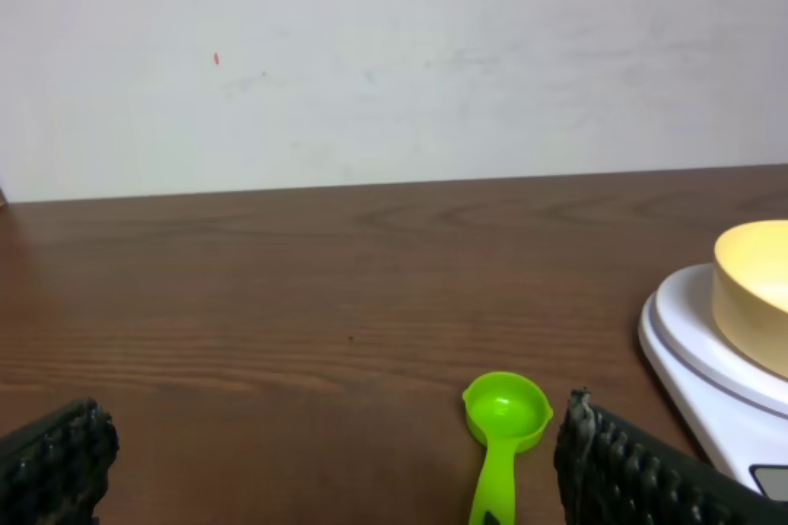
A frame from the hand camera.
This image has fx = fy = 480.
Prompt: whats the distance to the scoop seen at (508, 413) from the gripper fingers
Tell me briefly.
Response: My estimate: 8.5 inches.

Prompt: Say whether the scale seen at (739, 403) is left of the gripper. Reply YES or NO.
Response: NO

Prompt: Is the pale-yellow bowl seen at (759, 248) positioned less than 6 inches from the arm's fingertips? Reply YES or NO.
Response: NO

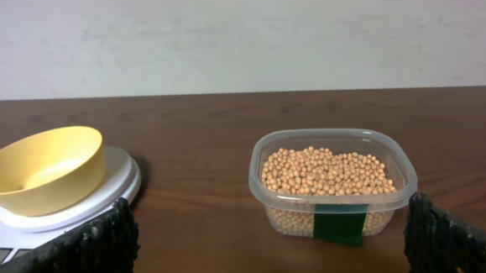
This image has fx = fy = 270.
Prompt: whats the distance to the white scale seen at (27, 232) from the gripper fingers
Tell me briefly.
Response: My estimate: 12.1 inches.

Prompt: Say whether the pale-yellow bowl seen at (53, 161) is left of the gripper. Reply YES or NO.
Response: YES

